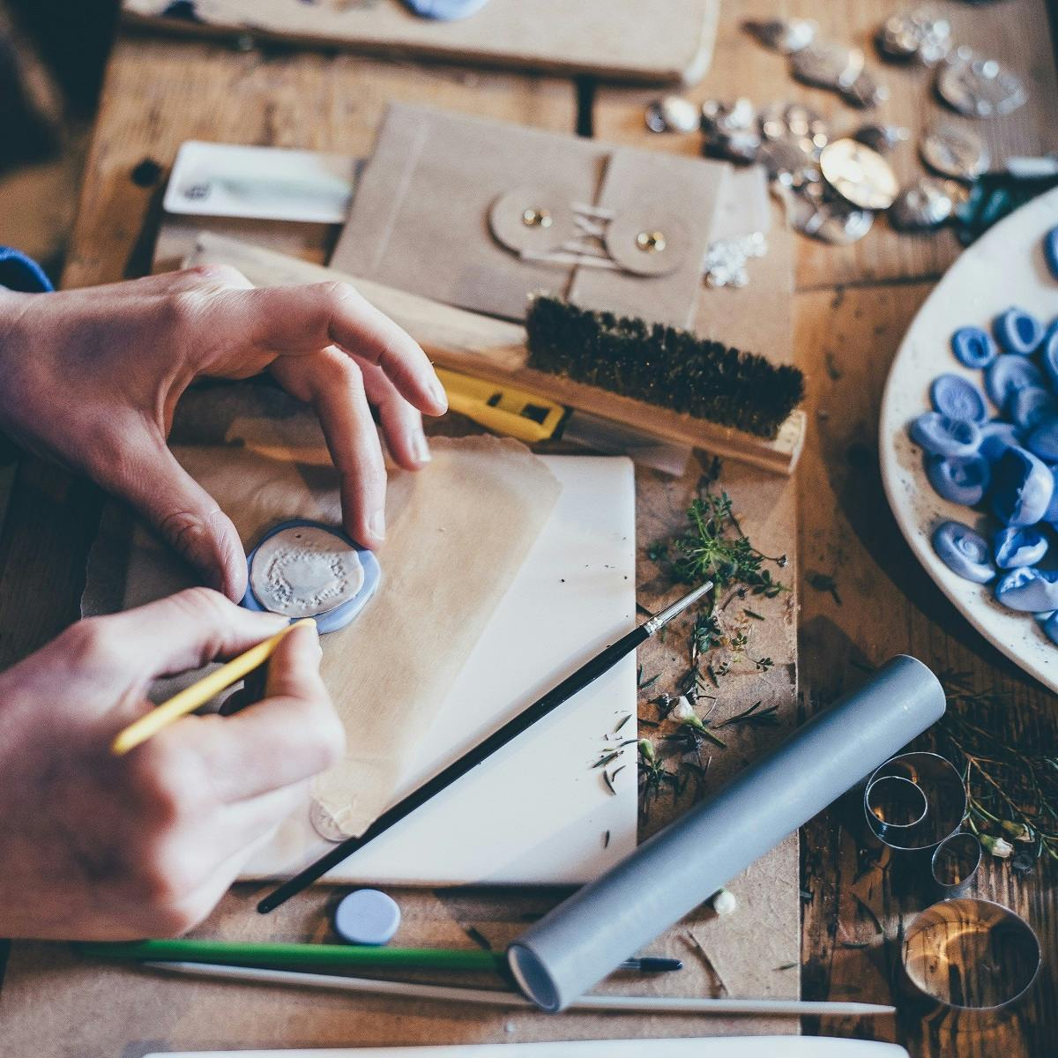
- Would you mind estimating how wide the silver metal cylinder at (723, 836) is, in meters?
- The real-world width of the silver metal cylinder at (723, 836) is close to 0.027 meters.
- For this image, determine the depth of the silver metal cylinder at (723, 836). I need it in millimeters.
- The silver metal cylinder at (723, 836) appears at a camera distance of 526 millimeters.
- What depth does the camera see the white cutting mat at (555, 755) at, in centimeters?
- The estimated depth of the white cutting mat at (555, 755) from the camera is 56.0 centimeters.
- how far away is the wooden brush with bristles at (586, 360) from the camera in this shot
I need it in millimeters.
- The depth of the wooden brush with bristles at (586, 360) is 623 millimeters.
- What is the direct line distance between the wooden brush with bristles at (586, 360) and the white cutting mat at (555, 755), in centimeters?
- The real-world distance between the wooden brush with bristles at (586, 360) and the white cutting mat at (555, 755) is approximately 16.4 centimeters.
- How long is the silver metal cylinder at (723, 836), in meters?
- Judging from the image, the silver metal cylinder at (723, 836) is about 0.177 meters long.
